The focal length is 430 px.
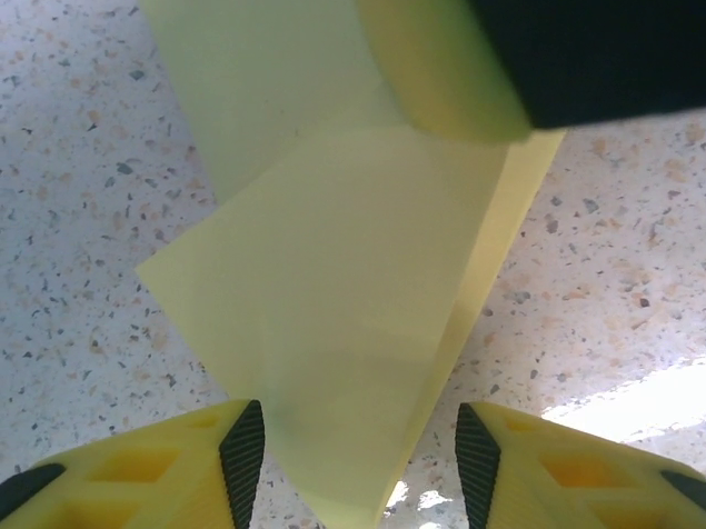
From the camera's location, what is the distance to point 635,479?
0.198 feet

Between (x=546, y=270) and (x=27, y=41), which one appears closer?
(x=546, y=270)

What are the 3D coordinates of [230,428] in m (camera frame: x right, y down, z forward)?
(-0.021, 0.029, 0.075)

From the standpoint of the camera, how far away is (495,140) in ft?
0.337

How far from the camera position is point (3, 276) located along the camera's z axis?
12.9cm

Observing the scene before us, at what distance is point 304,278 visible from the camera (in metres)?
0.113

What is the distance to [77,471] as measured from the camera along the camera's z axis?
0.062m

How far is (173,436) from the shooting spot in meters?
0.072

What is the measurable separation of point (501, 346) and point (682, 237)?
4.8 cm

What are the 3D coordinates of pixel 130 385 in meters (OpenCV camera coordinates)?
(-0.064, 0.034, 0.123)

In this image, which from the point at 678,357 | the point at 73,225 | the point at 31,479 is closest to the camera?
the point at 31,479

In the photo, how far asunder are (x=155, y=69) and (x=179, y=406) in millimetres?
94

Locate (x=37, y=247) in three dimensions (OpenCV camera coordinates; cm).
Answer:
(-9.4, -0.5, 12.7)

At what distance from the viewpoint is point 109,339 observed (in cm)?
12.4

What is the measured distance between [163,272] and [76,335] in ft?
0.112

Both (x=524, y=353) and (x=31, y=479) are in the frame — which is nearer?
(x=31, y=479)

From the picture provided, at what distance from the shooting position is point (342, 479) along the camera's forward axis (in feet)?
0.371

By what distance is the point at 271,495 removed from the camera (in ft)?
0.383

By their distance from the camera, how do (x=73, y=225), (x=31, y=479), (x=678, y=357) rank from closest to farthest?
(x=31, y=479)
(x=678, y=357)
(x=73, y=225)

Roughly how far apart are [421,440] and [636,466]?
5.4 centimetres

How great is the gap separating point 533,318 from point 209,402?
0.289ft

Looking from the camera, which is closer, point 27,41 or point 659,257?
point 659,257
